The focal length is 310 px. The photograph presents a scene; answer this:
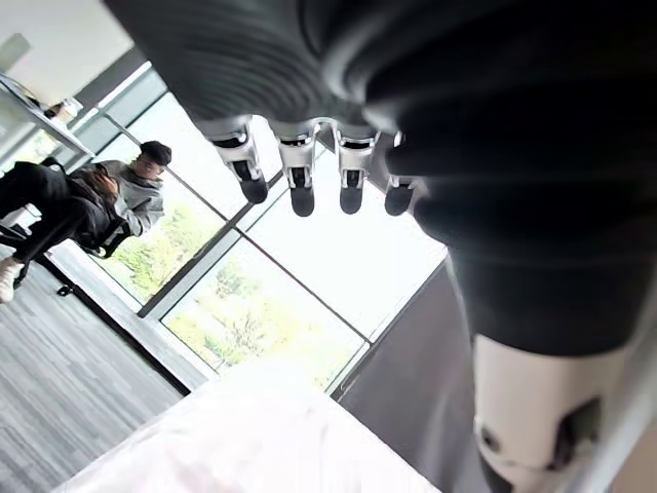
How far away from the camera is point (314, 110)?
0.257 ft

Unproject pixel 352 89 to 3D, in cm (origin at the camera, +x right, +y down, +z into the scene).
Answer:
(0.3, -3.5, 6.5)

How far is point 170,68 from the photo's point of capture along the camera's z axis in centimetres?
6.6

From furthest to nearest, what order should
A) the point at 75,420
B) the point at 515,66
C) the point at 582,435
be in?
the point at 75,420 → the point at 582,435 → the point at 515,66

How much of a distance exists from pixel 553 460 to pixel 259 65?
0.11 meters

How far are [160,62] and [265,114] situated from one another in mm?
23

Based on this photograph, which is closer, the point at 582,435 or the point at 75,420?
the point at 582,435

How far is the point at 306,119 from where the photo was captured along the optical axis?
0.08 meters

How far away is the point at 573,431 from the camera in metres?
0.07

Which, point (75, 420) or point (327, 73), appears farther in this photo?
point (75, 420)

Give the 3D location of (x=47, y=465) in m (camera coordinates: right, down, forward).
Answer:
(-0.781, 0.562, 0.832)

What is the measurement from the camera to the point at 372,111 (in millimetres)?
66

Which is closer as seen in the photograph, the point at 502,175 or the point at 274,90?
the point at 502,175

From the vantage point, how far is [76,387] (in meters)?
1.17

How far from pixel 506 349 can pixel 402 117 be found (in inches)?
1.92

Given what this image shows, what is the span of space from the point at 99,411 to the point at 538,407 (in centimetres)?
150.4

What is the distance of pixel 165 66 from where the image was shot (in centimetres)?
6.6

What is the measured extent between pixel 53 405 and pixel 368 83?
56.59 inches

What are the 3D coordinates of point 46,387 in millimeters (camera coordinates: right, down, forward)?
(-994, 446, 1066)

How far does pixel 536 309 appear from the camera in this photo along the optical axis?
0.05m

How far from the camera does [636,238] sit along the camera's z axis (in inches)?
1.77

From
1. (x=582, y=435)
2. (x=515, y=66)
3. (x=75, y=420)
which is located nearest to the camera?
(x=515, y=66)

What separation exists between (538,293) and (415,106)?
39 millimetres
